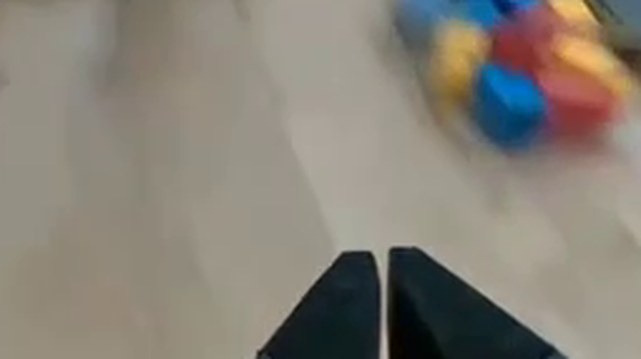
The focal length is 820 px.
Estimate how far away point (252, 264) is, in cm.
45.0
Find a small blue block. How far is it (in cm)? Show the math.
Pixel: (506, 96)
Endpoints: (472, 97), (546, 122)
Size in the image = sqrt((546 - 472)^2 + (122 - 97)^2) = 78 px
Real size: about 5.3 cm
Depth = focal length * real size / size in the image = 820 * 5.3 / 78 = 55.7 cm
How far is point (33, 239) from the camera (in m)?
0.446
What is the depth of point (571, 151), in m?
0.564
